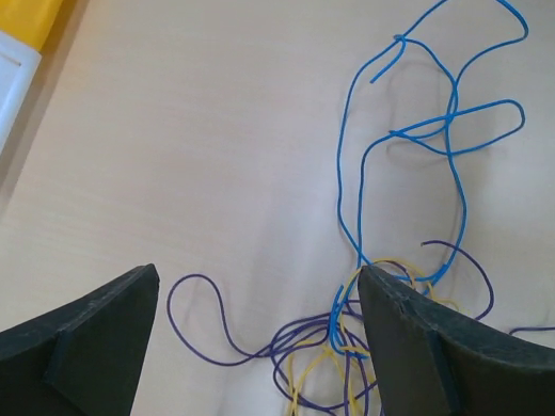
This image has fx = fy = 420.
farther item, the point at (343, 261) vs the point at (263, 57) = point at (263, 57)
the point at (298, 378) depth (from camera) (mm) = 258
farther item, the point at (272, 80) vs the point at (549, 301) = point at (272, 80)
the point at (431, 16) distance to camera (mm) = 314
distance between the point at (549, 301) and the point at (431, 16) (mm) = 215
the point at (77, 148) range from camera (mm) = 320
